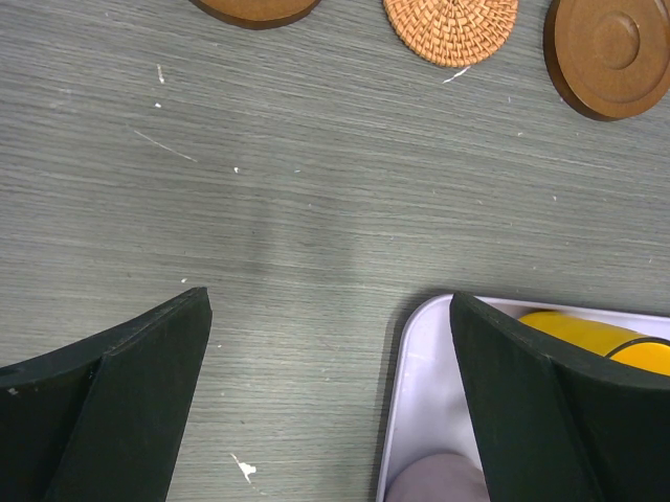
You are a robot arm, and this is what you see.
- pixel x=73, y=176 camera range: 8.8 inches.
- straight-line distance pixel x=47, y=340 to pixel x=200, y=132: 5.7 inches.
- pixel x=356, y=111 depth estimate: 10.1 inches.
